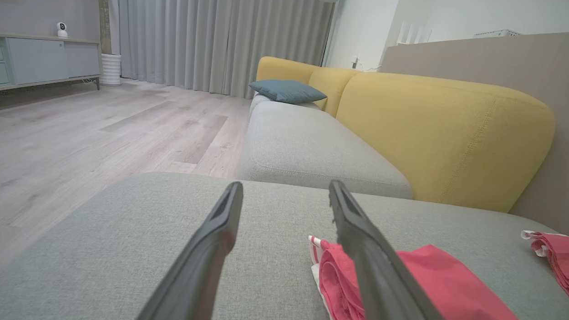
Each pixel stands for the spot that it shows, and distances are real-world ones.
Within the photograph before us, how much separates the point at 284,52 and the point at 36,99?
2.972 metres

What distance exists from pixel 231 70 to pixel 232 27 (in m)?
0.596

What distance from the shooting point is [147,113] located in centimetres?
200.7

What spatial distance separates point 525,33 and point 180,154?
73.94 inches

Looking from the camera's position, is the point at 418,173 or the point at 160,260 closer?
the point at 160,260

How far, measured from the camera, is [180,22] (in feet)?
10.626

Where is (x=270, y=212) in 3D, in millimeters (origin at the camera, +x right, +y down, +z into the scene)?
(-24, 87, 368)

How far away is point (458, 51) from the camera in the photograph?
3.499 ft

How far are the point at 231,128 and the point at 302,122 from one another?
110.1 cm

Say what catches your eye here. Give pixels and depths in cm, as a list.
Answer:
- garment [443,291]: 20.9 cm

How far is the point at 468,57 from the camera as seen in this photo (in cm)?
100.3

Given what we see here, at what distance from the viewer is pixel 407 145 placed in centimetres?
84.4

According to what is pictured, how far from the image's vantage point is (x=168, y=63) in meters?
3.427

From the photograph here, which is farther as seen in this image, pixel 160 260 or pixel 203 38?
pixel 203 38

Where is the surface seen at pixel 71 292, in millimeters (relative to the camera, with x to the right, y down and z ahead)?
(-210, 130, 202)

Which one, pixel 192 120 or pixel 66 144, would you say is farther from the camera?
pixel 192 120

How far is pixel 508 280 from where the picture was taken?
0.990 ft

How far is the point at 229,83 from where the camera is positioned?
362.9 centimetres
